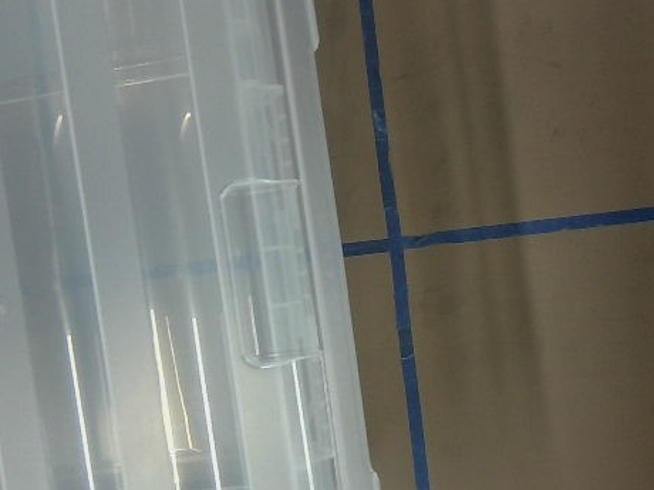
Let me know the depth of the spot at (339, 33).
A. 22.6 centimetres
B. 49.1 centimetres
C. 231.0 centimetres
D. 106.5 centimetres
B
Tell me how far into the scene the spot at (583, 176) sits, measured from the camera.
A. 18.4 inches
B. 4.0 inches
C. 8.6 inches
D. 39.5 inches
A
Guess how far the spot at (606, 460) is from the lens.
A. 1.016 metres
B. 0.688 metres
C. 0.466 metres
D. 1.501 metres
C
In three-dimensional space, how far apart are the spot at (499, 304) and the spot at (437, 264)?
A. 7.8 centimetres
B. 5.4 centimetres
B
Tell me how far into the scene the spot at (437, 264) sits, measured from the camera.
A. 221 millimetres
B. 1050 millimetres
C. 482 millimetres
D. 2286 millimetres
C
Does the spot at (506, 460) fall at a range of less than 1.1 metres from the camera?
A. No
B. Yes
B
